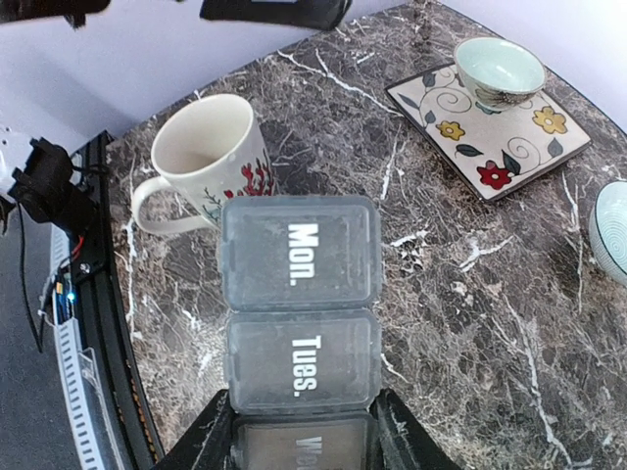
### If the robot grabbed at the view's centre and missed the floral square plate at (x=495, y=149), on which side of the floral square plate at (x=495, y=149) did that attempt land, right or left?
Left.

### Would cropping away the left half of this picture keep the floral square plate at (x=495, y=149) in view?
Yes.

